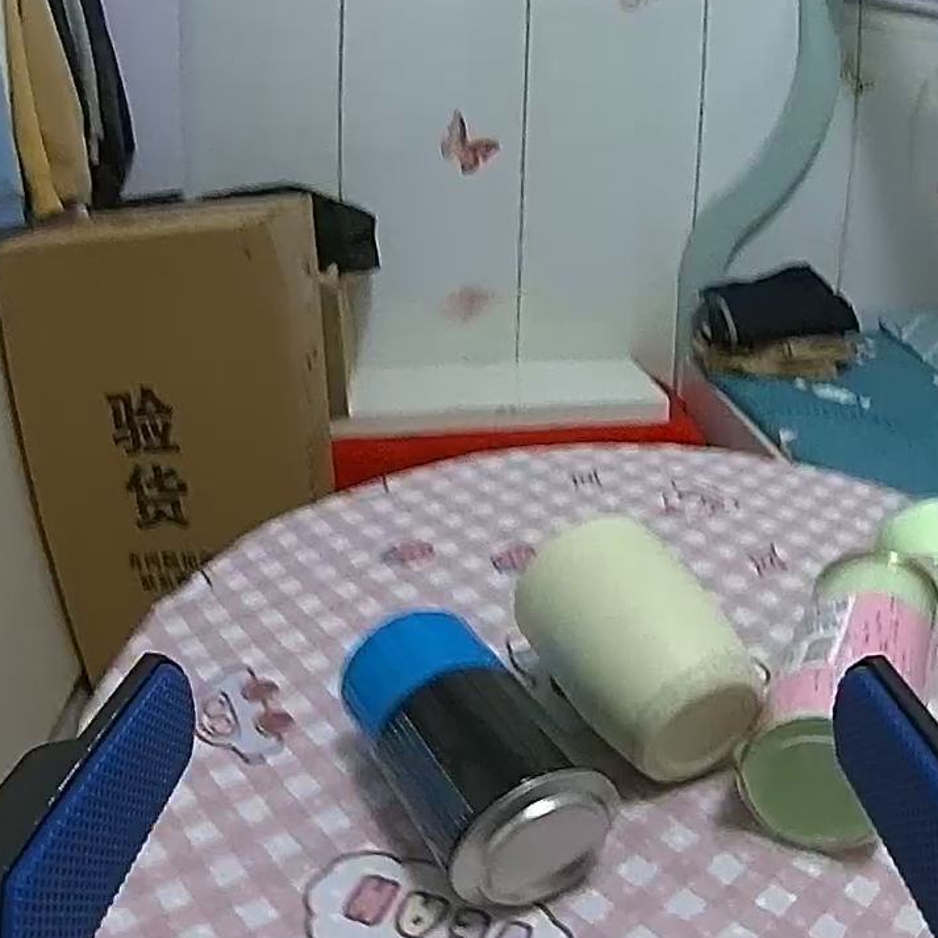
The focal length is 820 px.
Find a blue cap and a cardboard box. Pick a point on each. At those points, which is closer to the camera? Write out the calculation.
Blue cap: pixel (416, 647), depth ≈ 30.3 cm
Cardboard box: pixel (161, 338), depth ≈ 104.1 cm
Depths: 30.3 < 104.1
Closer: blue cap
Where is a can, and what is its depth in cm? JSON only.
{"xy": [496, 801], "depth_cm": 23.4}
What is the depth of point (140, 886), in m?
0.252
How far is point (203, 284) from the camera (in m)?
1.016
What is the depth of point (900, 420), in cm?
142.0
